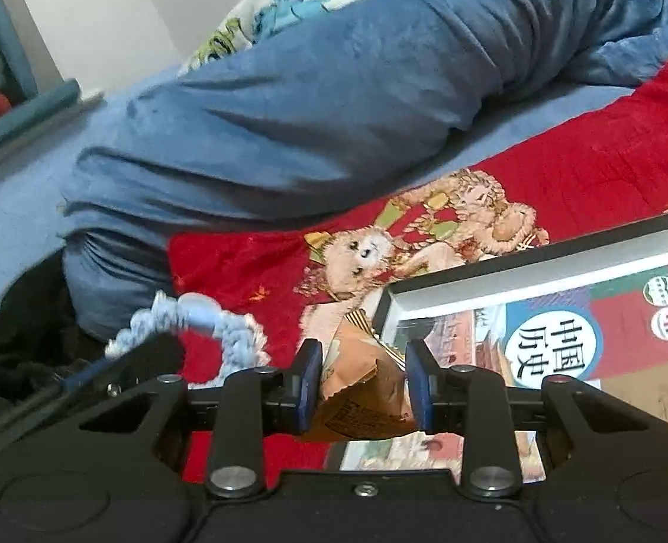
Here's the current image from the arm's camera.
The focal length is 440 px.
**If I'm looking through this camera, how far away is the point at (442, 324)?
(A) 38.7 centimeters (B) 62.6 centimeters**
A

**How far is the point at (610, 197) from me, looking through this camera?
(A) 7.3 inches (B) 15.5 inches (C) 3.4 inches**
B

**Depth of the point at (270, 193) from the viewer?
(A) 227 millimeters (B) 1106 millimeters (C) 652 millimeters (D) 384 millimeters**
C

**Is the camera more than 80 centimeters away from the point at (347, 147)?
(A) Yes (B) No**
B

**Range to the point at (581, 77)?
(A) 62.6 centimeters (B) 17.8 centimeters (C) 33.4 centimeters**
A

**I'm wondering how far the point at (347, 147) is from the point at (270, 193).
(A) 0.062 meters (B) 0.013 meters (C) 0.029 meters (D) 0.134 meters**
D

